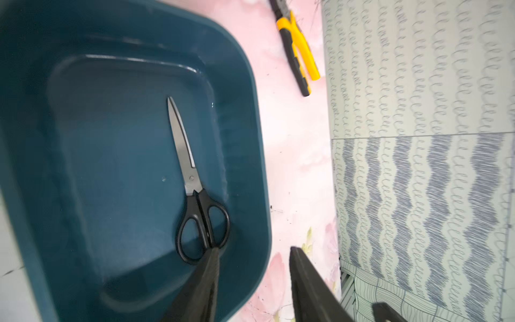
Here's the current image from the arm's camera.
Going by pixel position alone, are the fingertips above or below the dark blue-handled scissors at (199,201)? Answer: below
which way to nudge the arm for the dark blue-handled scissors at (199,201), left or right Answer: left
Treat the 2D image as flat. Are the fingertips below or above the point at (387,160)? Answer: below
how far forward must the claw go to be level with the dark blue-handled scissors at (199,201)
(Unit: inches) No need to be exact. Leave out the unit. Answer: 4
